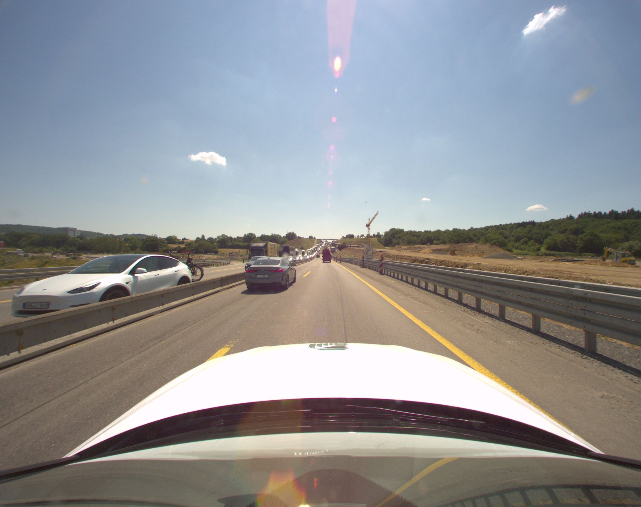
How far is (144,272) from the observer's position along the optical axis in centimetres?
700

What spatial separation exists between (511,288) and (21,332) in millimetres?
8820

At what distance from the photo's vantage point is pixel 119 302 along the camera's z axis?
511cm

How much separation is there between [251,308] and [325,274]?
12.1 m

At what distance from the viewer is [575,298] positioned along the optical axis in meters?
3.98

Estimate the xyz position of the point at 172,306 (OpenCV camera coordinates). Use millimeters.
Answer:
(-4333, 1519, 6801)

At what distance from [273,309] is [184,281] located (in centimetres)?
448

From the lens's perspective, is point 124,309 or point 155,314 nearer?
point 124,309

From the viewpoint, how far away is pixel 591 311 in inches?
146

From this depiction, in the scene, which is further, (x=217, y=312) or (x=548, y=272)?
(x=548, y=272)

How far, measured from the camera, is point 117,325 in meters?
4.98

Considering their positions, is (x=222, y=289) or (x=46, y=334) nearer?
(x=46, y=334)

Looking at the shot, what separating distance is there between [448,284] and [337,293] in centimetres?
401

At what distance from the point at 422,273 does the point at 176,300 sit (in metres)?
9.69

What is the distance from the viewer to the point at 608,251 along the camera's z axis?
38868mm

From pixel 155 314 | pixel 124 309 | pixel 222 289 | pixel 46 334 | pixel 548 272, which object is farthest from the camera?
pixel 548 272

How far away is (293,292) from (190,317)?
4111 millimetres

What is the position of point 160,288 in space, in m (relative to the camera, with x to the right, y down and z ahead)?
(-5.27, 1.16, 7.71)

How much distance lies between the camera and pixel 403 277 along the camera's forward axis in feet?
48.8

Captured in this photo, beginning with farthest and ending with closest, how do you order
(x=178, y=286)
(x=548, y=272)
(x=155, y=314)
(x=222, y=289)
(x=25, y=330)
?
(x=548, y=272), (x=222, y=289), (x=178, y=286), (x=155, y=314), (x=25, y=330)

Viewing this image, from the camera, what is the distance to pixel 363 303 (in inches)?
290

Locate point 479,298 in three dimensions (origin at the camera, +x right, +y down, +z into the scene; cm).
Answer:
(441, 131, 687)

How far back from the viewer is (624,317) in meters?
3.27
